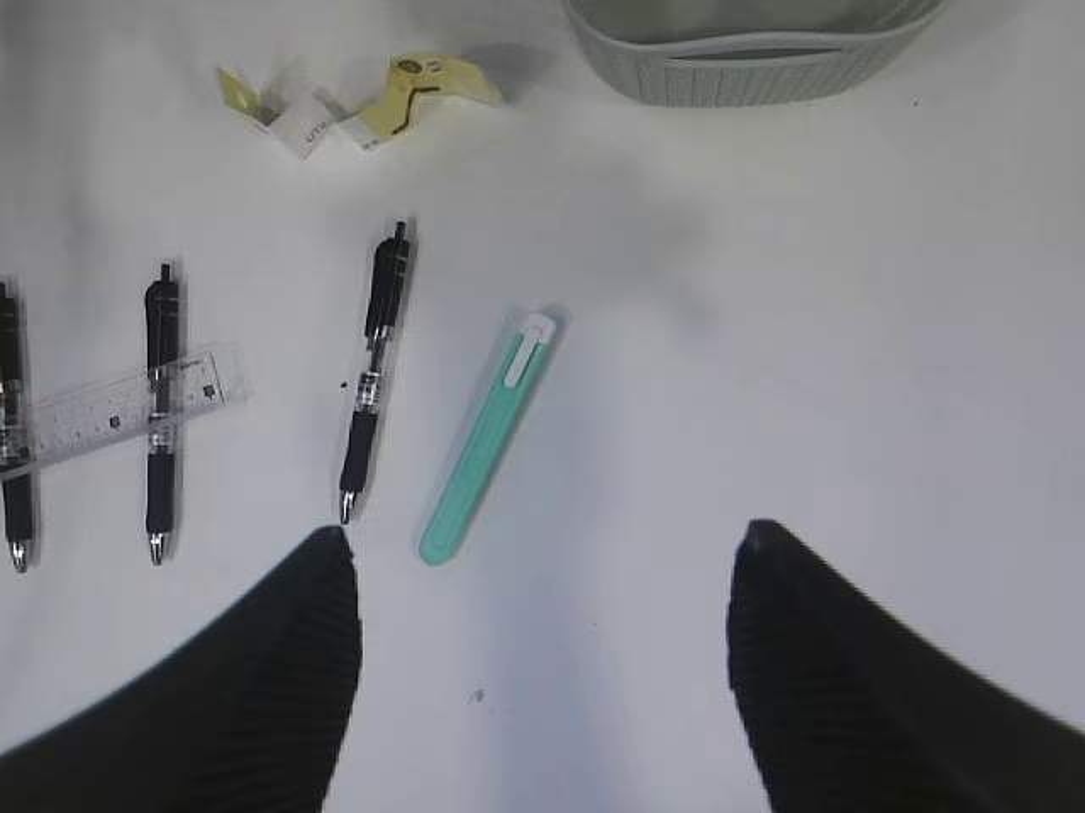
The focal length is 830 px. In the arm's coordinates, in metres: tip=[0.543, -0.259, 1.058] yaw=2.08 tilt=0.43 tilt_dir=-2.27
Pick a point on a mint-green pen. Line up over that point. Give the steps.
Mint-green pen: at (526, 359)
Spot straight below the gripper: (619, 415)
Error right in the image ≈ -0.041 m
Error up in the image ≈ 0.027 m
Image right, in the arm's axes = (cos(yaw), sin(yaw)) = (cos(2.08), sin(2.08)) = (-0.487, 0.873)
Image up, in the arm's axes = (-sin(yaw), cos(yaw)) = (-0.873, -0.487)
Move = error right * image right + error up * image up = -0.041 * (-0.487, 0.873) + 0.027 * (-0.873, -0.487) = (-0.004, -0.049) m
New position = tip + move = (0.543, -0.259) + (-0.004, -0.049) = (0.539, -0.308) m
Length of the move = sqrt((-0.004)^2 + (-0.049)^2) = 0.049 m
Lined up to begin with (within 0.02 m)? 0.049 >= 0.02, so no
